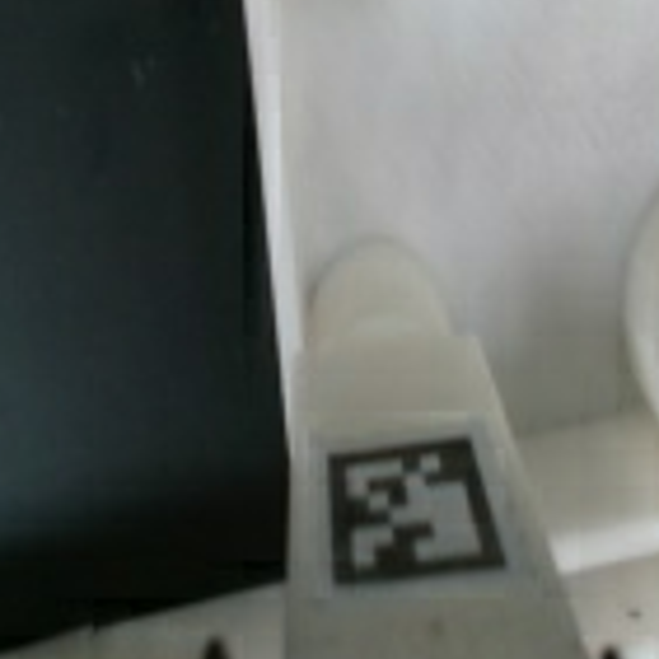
is the spot at 184,642 nearer to camera compared to the spot at 441,619
Yes or no?
Answer:
no
Estimate how far from the lens the spot at 198,455 is. Reply in plain English.
Answer:
About 160 mm.
Depth reading at the spot at 591,30? Reply in plain English.
Answer:
141 mm from the camera.
The spot at 348,100 — depth? Reply in plain English.
Answer:
The camera is 143 mm from the spot at 348,100.
